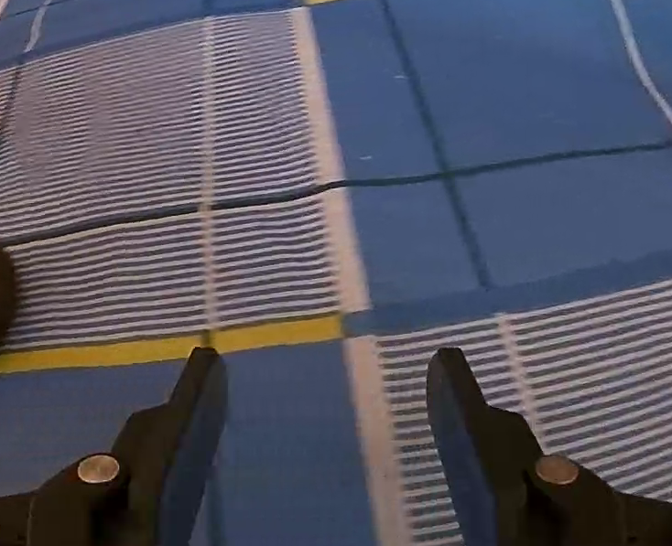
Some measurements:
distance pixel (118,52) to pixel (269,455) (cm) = 18.0
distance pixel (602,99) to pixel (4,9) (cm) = 30.5
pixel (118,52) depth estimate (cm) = 21.6
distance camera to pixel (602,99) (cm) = 18.3
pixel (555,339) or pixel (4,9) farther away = pixel (4,9)
